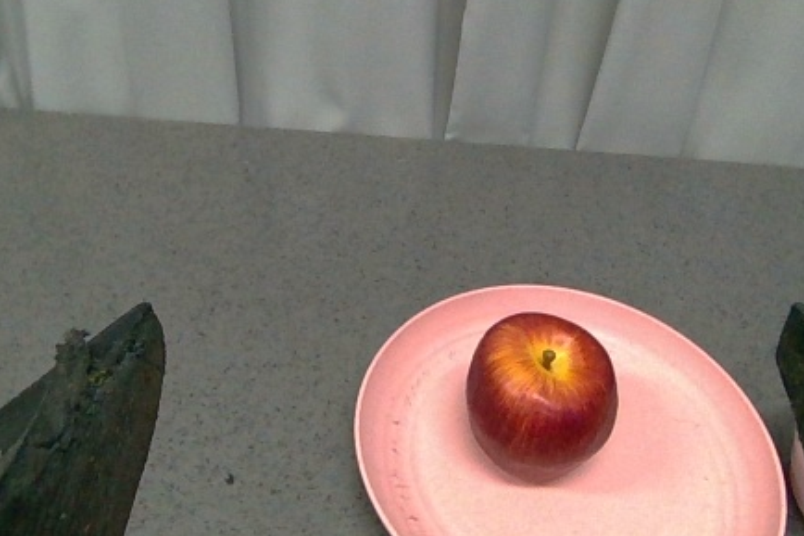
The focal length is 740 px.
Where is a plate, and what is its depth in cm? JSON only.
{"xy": [662, 533], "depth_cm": 37.4}
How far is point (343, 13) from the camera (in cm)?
66.4
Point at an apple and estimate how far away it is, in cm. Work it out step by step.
Position in the image: (541, 390)
Opposite edges: (540, 314), (540, 481)
Size in pixels = 481 − 314 = 167 px
Physical size ≈ 8.4 cm
Depth = focal length × physical size ÷ size in pixels = 740 × 8.4 ÷ 167 = 37.2 cm
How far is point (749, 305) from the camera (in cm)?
54.1
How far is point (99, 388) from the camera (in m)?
0.08
